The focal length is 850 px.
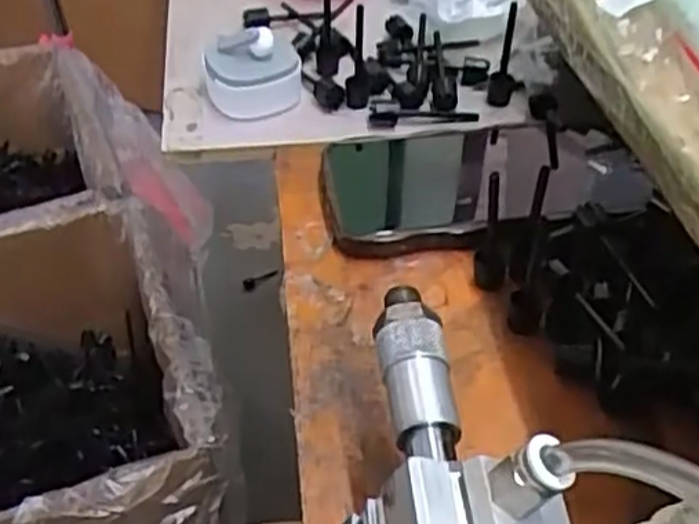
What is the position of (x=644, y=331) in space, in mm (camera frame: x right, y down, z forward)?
(128, 30, 370)

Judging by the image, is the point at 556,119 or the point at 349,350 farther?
the point at 556,119

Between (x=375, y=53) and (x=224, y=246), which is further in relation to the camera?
(x=224, y=246)

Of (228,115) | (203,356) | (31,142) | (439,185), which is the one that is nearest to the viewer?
(439,185)

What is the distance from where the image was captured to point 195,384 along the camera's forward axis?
0.68 m

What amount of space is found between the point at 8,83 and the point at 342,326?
833mm

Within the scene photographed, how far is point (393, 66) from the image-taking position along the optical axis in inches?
20.46

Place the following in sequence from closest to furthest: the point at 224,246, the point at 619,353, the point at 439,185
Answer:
the point at 619,353, the point at 439,185, the point at 224,246

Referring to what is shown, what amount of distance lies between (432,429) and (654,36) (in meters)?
0.15

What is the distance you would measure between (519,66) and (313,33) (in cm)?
12.9

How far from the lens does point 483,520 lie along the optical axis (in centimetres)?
21.8

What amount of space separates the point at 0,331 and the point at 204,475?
33.6 cm

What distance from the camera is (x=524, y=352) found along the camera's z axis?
0.37 metres

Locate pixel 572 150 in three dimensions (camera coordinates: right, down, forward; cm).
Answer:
(13.7, -6.8, 52.2)

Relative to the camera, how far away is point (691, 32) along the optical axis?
27.9cm

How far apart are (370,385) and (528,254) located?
0.10 meters

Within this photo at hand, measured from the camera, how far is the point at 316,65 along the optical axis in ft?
1.69

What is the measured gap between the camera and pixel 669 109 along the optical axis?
26.1 centimetres

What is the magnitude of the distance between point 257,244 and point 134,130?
351mm

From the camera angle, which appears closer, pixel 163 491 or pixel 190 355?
pixel 163 491

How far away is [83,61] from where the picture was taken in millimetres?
1058

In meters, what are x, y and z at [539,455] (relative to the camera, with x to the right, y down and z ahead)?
(0.048, 0.049, 0.215)

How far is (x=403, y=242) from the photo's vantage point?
40.7cm
